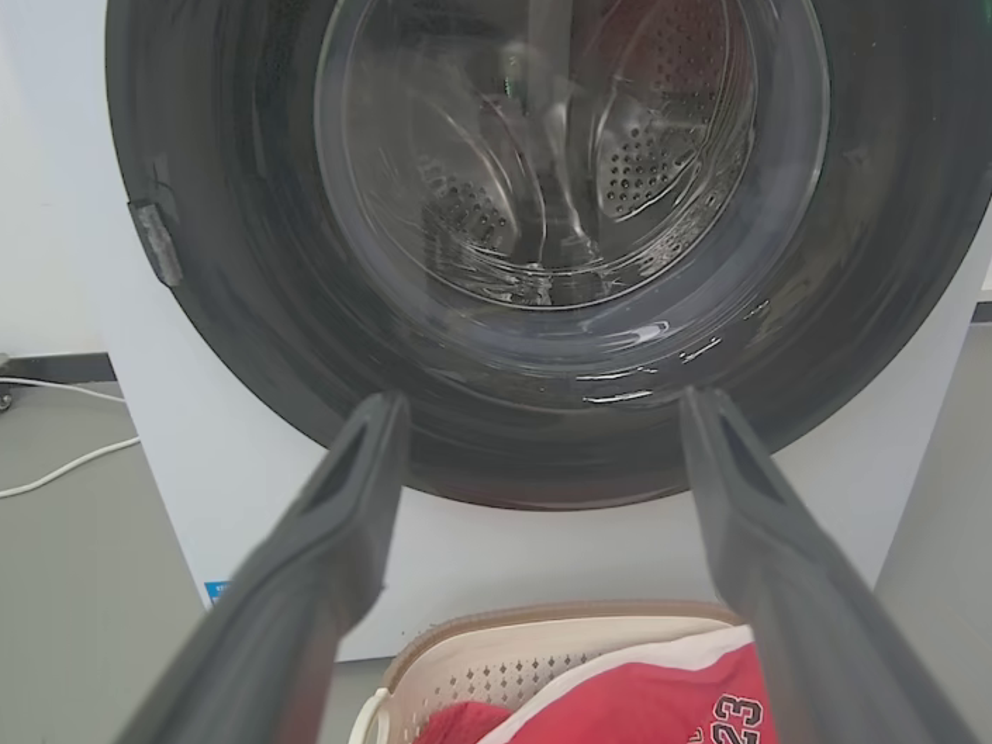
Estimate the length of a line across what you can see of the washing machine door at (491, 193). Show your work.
Real size ≈ 48.3 cm
Opposite edges: (127, 193), (988, 193)
Size in the image = 988 - 127 = 861 px
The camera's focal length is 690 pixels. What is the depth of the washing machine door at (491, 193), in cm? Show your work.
Depth = focal length * real size / size in the image = 690 * 48.3 / 861 = 38.7 cm
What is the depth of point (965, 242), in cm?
41.9
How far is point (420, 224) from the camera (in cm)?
45.6
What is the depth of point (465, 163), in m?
0.443
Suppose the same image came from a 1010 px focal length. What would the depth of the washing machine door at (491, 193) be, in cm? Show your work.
Depth = focal length * real size / size in the image = 1010 * 48.3 / 861 = 56.7 cm
